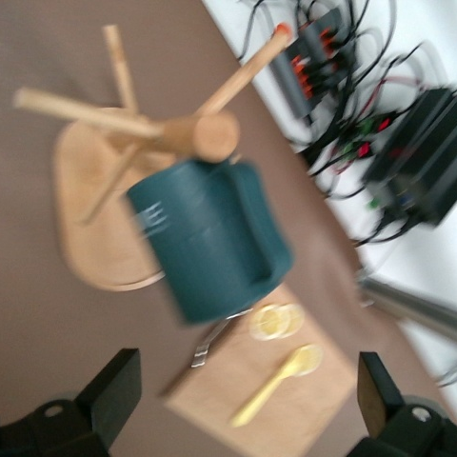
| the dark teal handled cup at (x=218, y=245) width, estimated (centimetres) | 7.9 |
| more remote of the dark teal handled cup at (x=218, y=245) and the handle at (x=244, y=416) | handle |
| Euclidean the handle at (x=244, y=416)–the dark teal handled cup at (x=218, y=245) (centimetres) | 47.4 |
